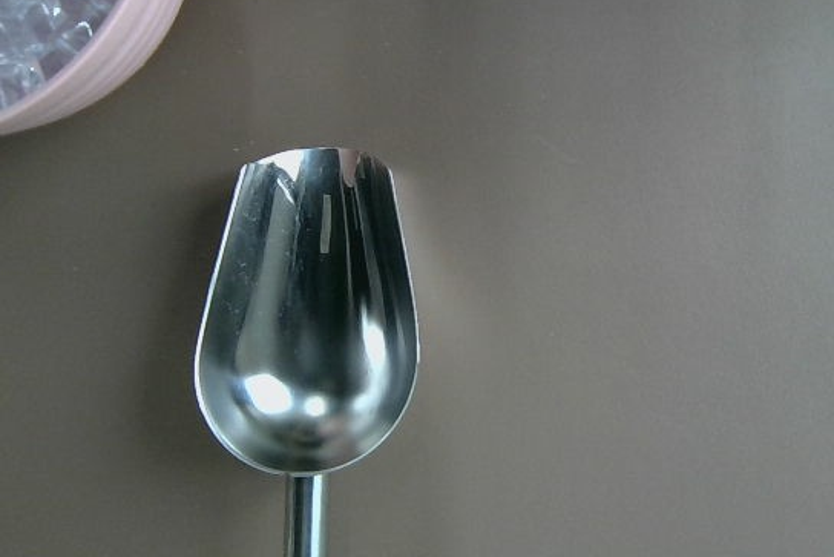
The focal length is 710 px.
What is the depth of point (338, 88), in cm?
34.5
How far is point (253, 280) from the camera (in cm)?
32.1
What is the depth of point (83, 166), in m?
0.351
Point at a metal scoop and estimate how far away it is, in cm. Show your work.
Position in the image: (308, 349)
Edges: (197, 356), (407, 403)
Size in pixels = sqrt((407 - 197)^2 + (403 - 356)^2) = 215 px
Real size: about 9.6 cm
Depth = focal length * real size / size in pixels = 710 * 9.6 / 215 = 31.7 cm
